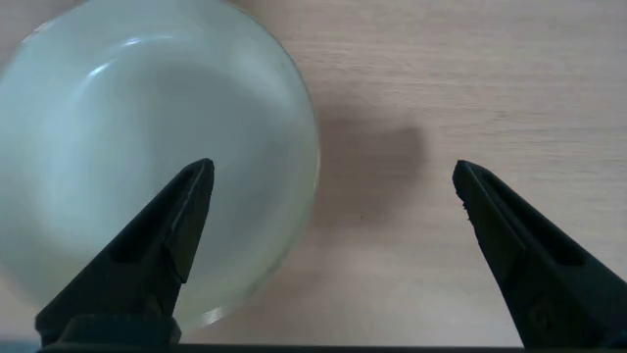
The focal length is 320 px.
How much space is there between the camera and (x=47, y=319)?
0.061 m

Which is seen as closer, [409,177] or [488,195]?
[488,195]

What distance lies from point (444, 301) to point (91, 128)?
0.193m

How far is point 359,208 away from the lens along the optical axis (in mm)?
157

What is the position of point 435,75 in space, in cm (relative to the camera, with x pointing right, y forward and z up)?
(6.2, 16.1, 5.1)

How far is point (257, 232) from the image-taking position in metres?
0.151

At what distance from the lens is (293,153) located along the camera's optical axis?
0.492ft

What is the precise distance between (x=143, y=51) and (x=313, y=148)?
0.098 m

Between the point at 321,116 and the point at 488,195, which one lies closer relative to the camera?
the point at 488,195

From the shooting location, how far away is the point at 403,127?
0.159 m

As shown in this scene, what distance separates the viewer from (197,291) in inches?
5.55

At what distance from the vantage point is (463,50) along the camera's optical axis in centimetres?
16.1

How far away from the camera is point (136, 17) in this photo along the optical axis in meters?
0.147

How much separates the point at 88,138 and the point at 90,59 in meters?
0.038

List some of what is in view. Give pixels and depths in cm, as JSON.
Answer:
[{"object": "small pale shallow dish", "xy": [147, 156], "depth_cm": 15.9}]

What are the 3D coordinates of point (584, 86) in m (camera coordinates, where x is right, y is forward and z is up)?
(0.136, 0.158, 0.045)

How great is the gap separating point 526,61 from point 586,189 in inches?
2.75
